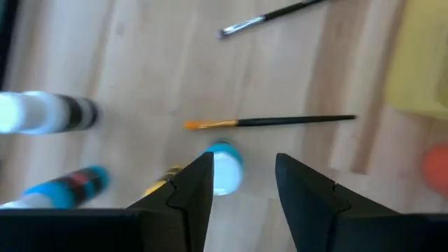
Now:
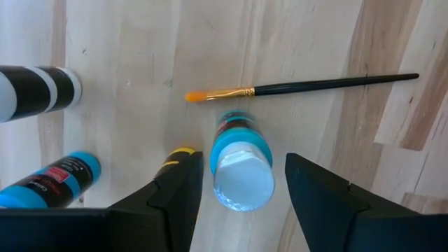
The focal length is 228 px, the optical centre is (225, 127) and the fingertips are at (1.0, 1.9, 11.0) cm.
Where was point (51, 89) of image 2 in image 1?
[87, 112]
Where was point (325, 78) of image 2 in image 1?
[290, 116]
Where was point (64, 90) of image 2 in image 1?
[93, 115]
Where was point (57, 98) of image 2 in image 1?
[90, 120]
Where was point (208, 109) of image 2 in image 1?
[201, 136]
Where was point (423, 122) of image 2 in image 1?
[364, 153]
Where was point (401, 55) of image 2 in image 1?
[344, 102]
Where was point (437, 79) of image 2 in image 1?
[370, 120]
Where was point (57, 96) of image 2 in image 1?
[91, 119]
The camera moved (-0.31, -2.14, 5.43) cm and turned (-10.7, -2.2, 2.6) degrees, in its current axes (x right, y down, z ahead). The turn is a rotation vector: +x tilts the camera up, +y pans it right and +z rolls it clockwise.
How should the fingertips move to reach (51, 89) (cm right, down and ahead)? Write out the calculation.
Same point in image 1: (87, 112)
Lens distortion: small
Without the rotation = (87, 112) rotated by (10.7, 2.2, -2.6) degrees = (94, 75)
Shift in x = 94 - 51 = 43 px
Pixels from centre = 94 - 225 = -131 px
Depth = (focal length * move right - pixels from centre * move ahead) / shift = (228 * (-0.31) - (-131) * 5.43) / 43 = (-70.68 - (-711.33)) / 43 = 640.65 / 43 = 14.9 cm
Right of the camera: about -11.6 cm
Down from the camera: about -2.6 cm
From the fingertips = (right, down, depth) - fingertips = (-11.6, -2.6, 14.9) - (1.0, 1.9, 11.0) = (-12.6, -4.5, 3.9) cm
If I closed now, would that point be between the fingertips? no
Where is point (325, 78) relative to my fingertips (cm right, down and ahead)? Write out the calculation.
Same point in image 1: (290, 116)
Lens distortion: small
Without the rotation = (290, 116) rotated by (10.7, 2.2, -2.6) degrees = (300, 69)
Shift in x = 300 - 325 = -25 px
Pixels from centre = 300 - 225 = 75 px
Depth = (focal length * move right - pixels from centre * move ahead) / shift = (228 * (-0.31) - 75 * 5.43) / (-25) = (-70.68 - 407.25) / (-25) = -477.93 / (-25) = 19.1 cm
Right of the camera = (x - centre x) * depth / focal length = (325 - 225) * 19.1 / 228 = 8.4 cm
Down from the camera = (y - centre y) * depth / focal length = (78 - 127) * 19.1 / 228 = -4.1 cm
From the fingertips = (right, down, depth) - fingertips = (8.4, -4.1, 19.1) - (1.0, 1.9, 11.0) = (7.4, -6.0, 8.1) cm
If I closed now, would that point be between the fingertips? no
